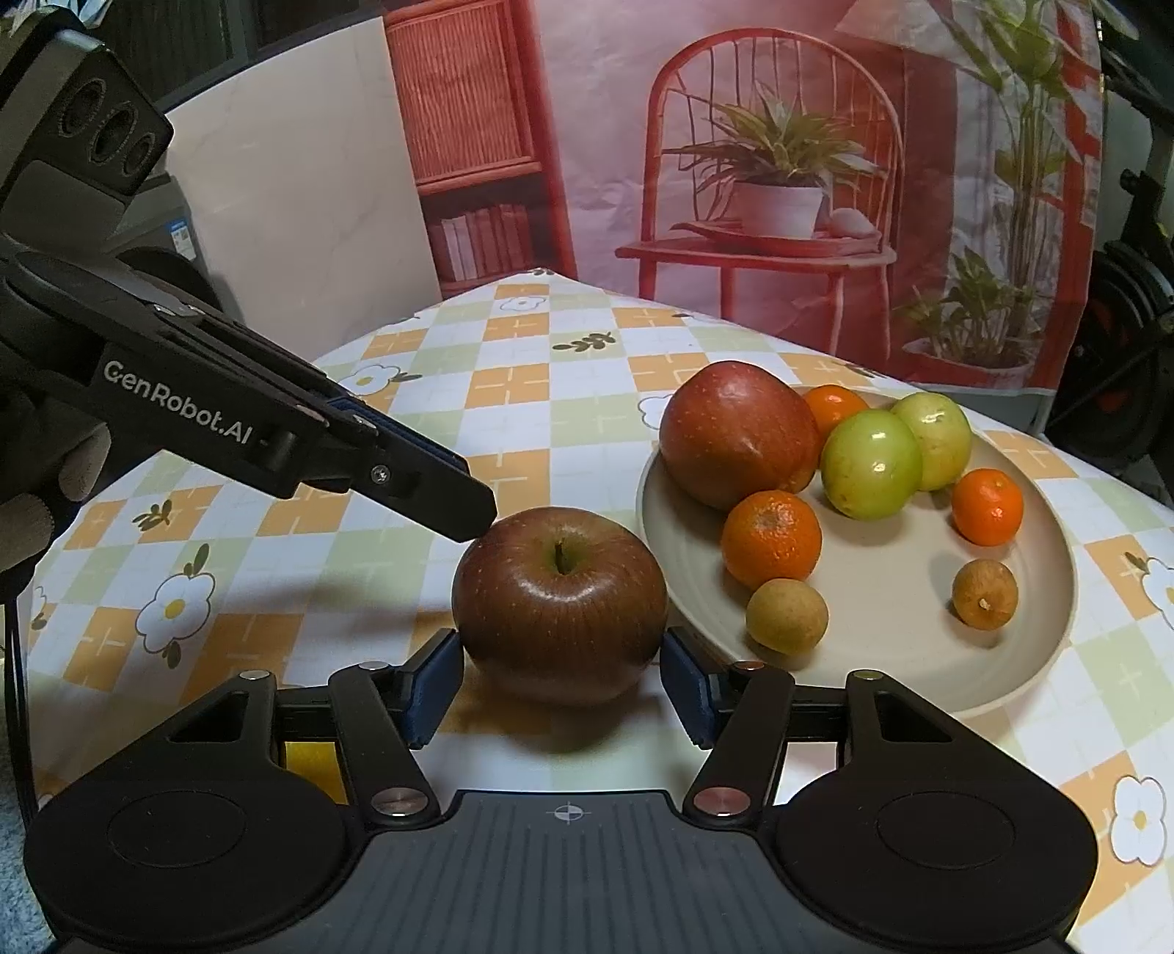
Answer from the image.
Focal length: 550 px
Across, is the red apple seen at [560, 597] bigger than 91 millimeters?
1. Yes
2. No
2

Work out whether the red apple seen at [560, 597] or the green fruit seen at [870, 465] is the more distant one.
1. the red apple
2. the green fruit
2

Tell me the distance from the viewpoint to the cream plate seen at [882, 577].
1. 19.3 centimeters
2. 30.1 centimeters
1

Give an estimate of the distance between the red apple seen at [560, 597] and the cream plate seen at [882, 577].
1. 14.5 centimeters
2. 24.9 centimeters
1

